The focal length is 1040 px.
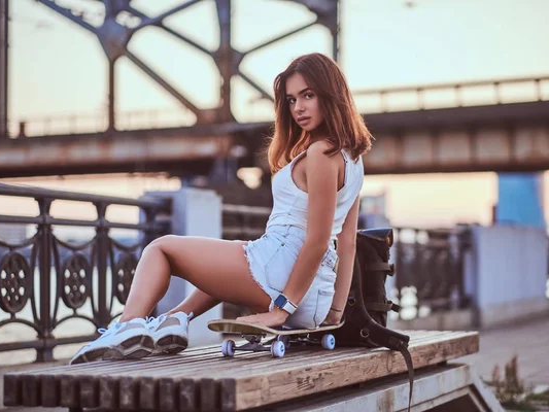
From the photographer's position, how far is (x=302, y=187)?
4.02 metres

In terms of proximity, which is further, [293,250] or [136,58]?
[136,58]

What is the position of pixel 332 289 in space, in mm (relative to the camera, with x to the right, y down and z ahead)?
(229, 333, 4108)

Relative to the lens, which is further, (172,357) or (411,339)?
(411,339)

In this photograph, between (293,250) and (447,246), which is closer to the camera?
(293,250)

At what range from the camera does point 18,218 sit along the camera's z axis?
6.55 metres

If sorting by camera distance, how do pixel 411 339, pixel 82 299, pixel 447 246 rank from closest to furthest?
1. pixel 411 339
2. pixel 82 299
3. pixel 447 246

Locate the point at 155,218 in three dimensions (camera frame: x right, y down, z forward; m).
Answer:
(-0.99, 0.11, 8.55)

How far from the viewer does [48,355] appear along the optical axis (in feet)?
22.8

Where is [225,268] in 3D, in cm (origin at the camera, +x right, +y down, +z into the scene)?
(-19, 24, 403)

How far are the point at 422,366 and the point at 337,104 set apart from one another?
1.43m

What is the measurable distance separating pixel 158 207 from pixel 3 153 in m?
46.8

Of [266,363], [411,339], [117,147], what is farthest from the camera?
[117,147]

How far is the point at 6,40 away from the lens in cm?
5615

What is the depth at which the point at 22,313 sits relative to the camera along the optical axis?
7.13m

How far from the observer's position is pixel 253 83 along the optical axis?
5934 centimetres

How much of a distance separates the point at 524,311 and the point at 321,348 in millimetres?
15984

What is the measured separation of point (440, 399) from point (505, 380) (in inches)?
113

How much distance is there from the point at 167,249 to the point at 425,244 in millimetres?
11793

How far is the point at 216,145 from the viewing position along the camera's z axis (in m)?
47.6

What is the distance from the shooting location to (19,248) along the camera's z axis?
661 cm

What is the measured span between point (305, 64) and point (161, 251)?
3.07 feet

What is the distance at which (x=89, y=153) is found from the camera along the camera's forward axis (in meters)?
51.2
